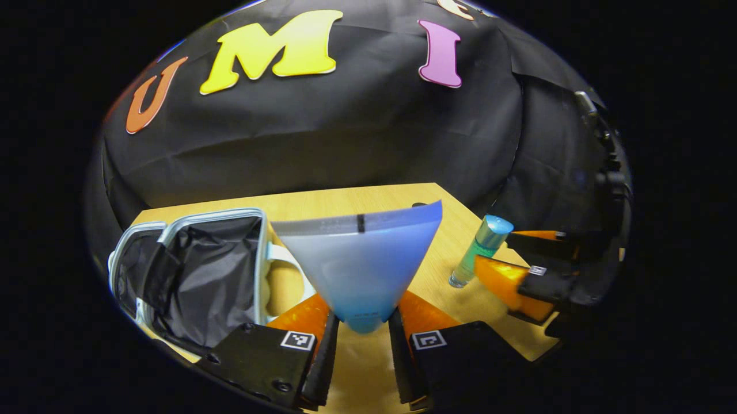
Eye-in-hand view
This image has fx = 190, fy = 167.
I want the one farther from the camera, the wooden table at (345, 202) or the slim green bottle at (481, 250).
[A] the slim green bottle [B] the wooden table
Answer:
[B] the wooden table
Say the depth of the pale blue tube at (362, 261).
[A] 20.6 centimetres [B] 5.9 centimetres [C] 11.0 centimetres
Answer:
[B] 5.9 centimetres
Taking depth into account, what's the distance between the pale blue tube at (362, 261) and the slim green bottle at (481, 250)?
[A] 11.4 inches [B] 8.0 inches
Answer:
[B] 8.0 inches
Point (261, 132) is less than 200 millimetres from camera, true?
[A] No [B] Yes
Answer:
[A] No
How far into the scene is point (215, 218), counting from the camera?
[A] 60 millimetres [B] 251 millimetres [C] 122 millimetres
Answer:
[B] 251 millimetres
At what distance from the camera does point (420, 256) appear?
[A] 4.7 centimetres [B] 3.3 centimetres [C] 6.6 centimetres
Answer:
[C] 6.6 centimetres
